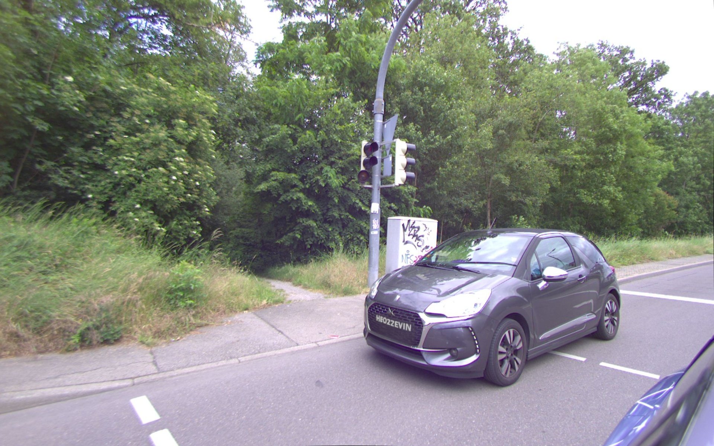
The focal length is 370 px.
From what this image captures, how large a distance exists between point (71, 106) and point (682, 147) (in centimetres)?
4283

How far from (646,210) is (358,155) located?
92.1ft

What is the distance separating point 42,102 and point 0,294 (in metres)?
4.67

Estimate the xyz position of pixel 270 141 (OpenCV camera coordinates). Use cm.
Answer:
(-245, -223, 1108)

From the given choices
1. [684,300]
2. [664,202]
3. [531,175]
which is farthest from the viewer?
[664,202]

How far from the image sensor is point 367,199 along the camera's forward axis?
1210 cm

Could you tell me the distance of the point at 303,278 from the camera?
9.19 meters

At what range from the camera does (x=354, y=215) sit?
484 inches

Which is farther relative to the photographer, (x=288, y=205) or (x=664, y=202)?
(x=664, y=202)

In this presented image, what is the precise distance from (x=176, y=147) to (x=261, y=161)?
399 cm

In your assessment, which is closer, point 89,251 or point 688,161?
point 89,251

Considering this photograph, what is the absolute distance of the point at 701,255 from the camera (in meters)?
16.6

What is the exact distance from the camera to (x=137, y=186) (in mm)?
7219

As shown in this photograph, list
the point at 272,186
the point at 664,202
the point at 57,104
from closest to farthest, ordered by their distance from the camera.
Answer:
the point at 57,104
the point at 272,186
the point at 664,202

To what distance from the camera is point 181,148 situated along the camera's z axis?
334 inches

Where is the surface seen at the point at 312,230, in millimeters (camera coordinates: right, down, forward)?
(-1255, 357, 11536)

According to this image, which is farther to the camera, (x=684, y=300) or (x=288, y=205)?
(x=288, y=205)

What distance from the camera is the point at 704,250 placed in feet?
61.3

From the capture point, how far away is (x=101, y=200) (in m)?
8.87

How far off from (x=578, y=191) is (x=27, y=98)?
26923mm

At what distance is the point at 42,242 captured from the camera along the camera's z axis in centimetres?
491

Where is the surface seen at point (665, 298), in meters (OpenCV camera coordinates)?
(6.52, 1.59, 7.68)

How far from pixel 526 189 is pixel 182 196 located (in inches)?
667
